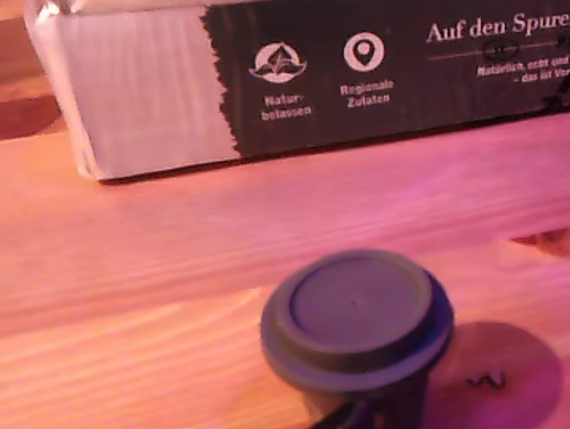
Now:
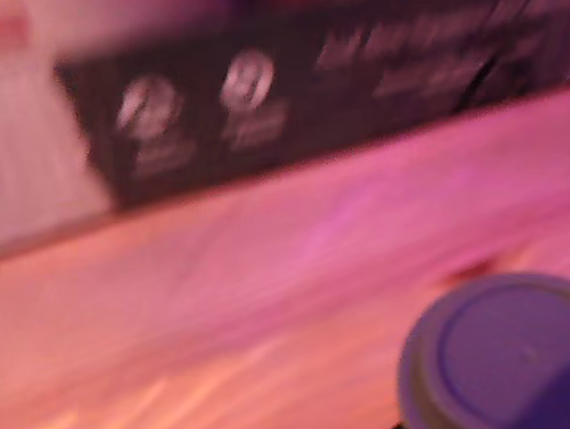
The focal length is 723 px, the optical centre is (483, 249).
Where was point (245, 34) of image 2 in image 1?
[366, 7]
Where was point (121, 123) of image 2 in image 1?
[253, 75]
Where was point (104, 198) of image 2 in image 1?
[230, 145]
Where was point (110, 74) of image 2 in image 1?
[249, 32]
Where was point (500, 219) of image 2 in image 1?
out of view
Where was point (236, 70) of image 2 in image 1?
[355, 40]
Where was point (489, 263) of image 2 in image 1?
[566, 231]
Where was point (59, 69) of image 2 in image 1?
[208, 23]
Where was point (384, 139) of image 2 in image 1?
[478, 127]
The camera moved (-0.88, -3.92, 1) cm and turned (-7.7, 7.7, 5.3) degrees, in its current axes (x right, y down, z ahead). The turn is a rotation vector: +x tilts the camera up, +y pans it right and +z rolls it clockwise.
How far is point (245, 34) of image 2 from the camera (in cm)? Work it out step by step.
In image 1: (366, 7)
Lens distortion: small
Without the rotation = (366, 7) rotated by (7.7, -7.7, -5.3) degrees = (225, -100)
Parallax in y = -100 − 34 = -134 px
Pixels from centre = -100 − 249 = -349 px
Depth = (focal length × move down − pixels from centre × move ahead) / parallax = (723 × (-3.92) − (-349) × 1) / (-134) = (-2834.16 − (-349)) / (-134) = -2485.16 / (-134) = 18.5 cm
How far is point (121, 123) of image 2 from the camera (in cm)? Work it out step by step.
In image 1: (253, 75)
Lens distortion: small
Without the rotation = (253, 75) rotated by (7.7, -7.7, -5.3) degrees = (106, -16)
Parallax in y = -16 − 123 = -139 px
Pixels from centre = -16 − 249 = -265 px
Depth = (focal length × move down − pixels from centre × move ahead) / parallax = (723 × (-3.92) − (-265) × 1) / (-139) = (-2834.16 − (-265)) / (-139) = -2569.16 / (-139) = 18.5 cm
